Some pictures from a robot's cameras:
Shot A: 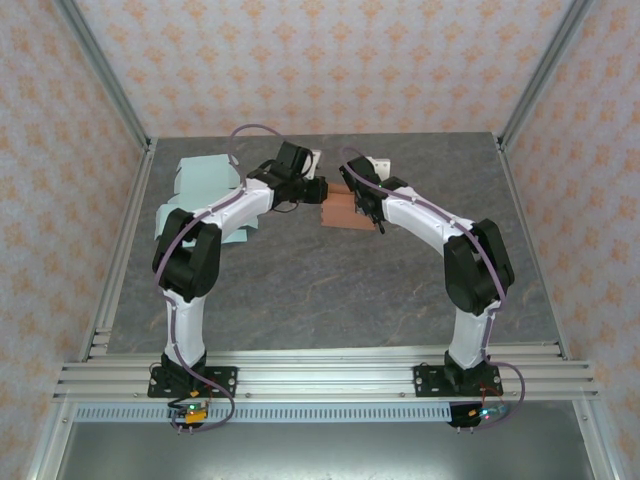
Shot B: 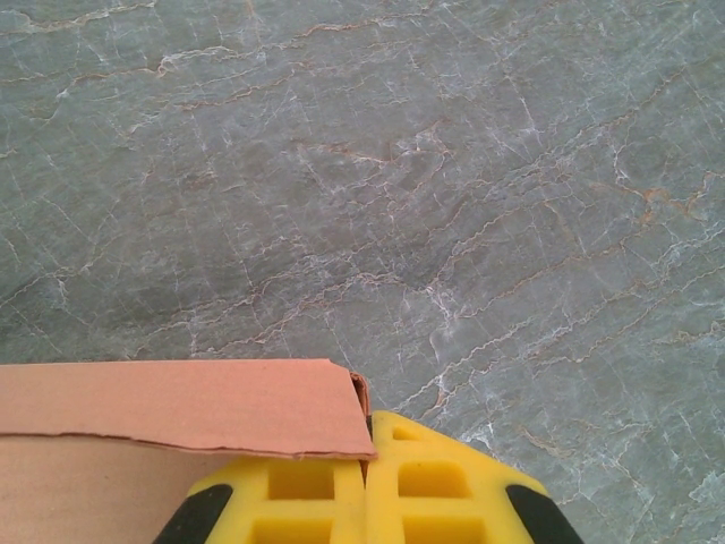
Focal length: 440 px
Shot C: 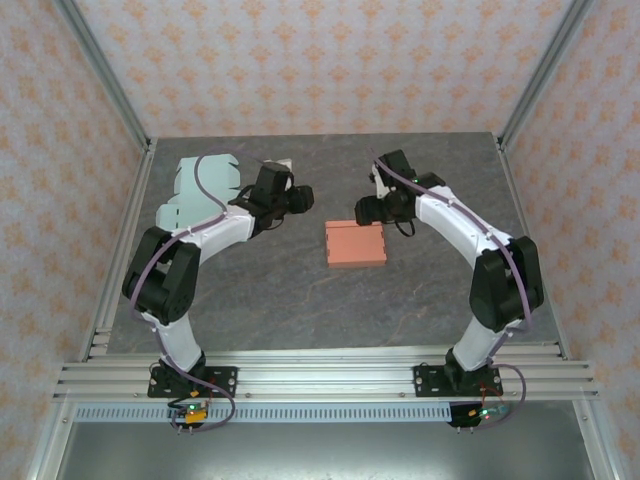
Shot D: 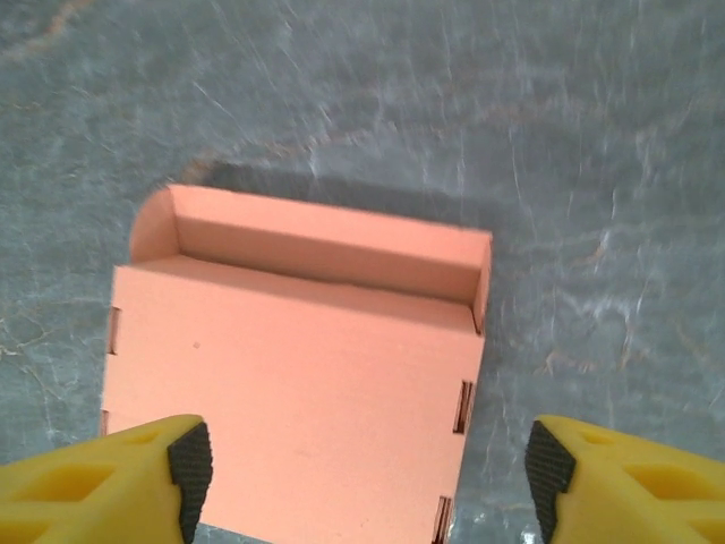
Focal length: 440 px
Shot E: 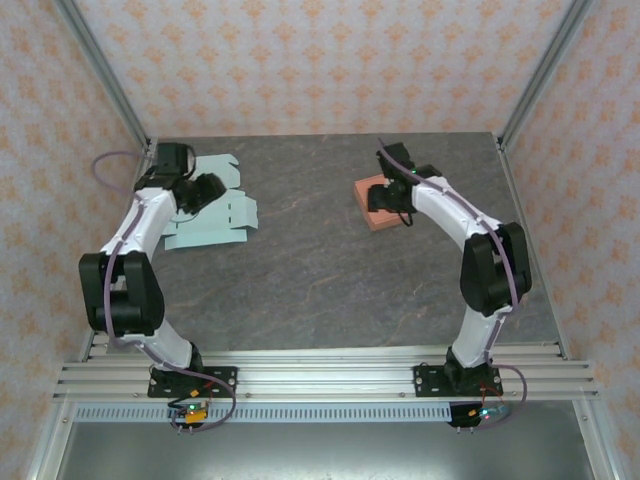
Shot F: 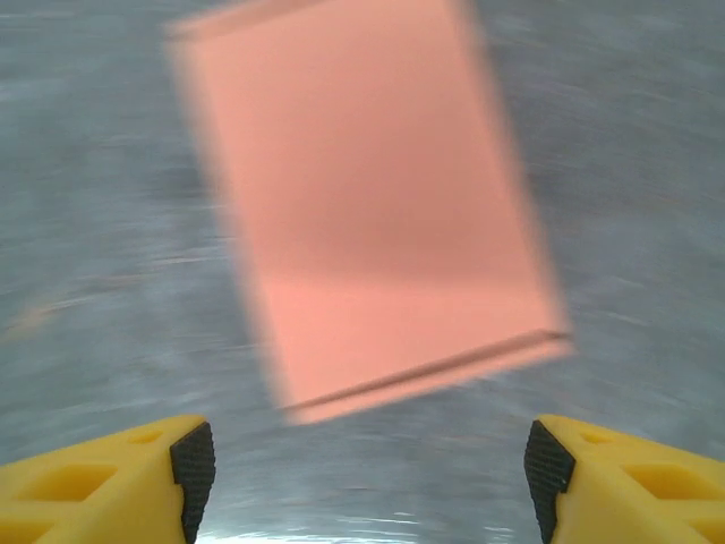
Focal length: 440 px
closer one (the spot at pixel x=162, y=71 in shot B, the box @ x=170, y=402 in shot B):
the box @ x=170, y=402 in shot B
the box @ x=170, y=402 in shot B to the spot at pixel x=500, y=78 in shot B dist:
25.8 cm
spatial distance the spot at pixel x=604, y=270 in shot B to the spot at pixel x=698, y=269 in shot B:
6.3 cm
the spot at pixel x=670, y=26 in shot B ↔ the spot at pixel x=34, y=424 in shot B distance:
40.4 cm
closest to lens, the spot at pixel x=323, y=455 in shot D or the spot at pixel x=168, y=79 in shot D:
the spot at pixel x=323, y=455 in shot D
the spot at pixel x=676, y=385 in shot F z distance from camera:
19.3 cm
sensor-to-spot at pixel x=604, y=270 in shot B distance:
24.5 cm
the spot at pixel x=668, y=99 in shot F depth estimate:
19.5 cm
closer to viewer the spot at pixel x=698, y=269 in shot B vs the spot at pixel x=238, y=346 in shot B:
the spot at pixel x=238, y=346 in shot B
